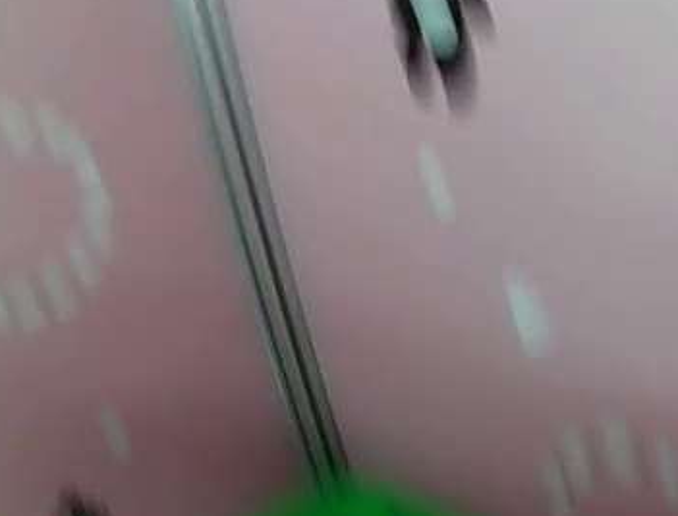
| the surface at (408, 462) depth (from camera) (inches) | 30 |
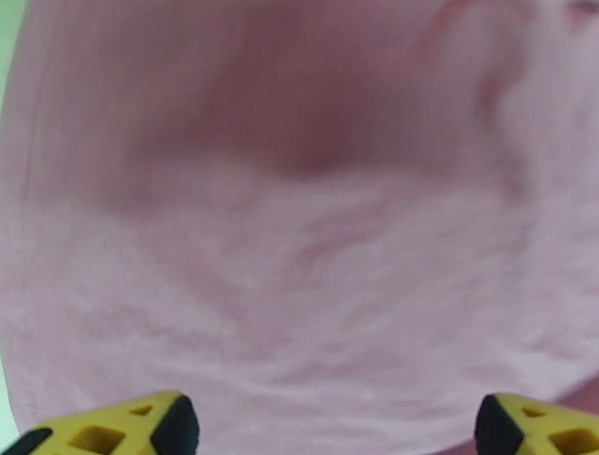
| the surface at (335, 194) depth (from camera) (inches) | 6 |
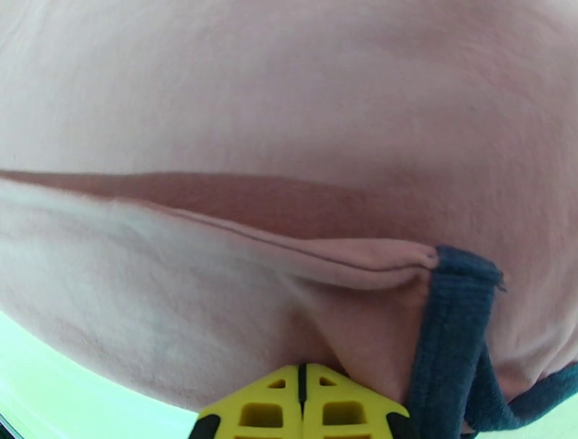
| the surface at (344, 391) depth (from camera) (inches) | 3 |
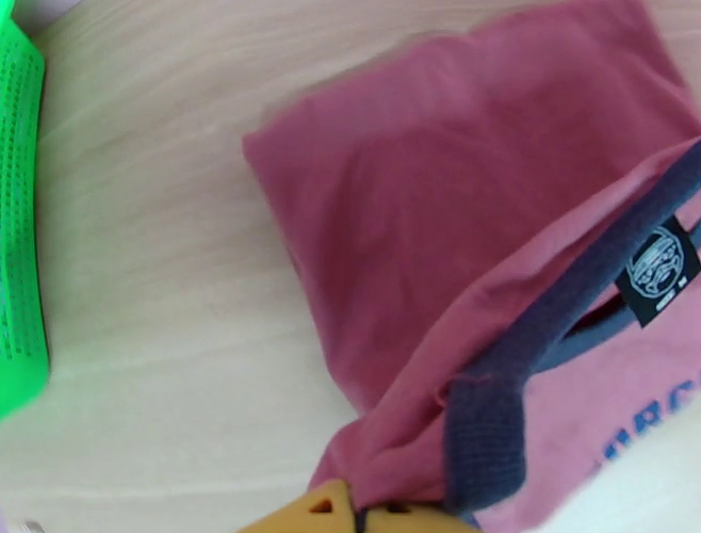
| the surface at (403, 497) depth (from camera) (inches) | 3 |
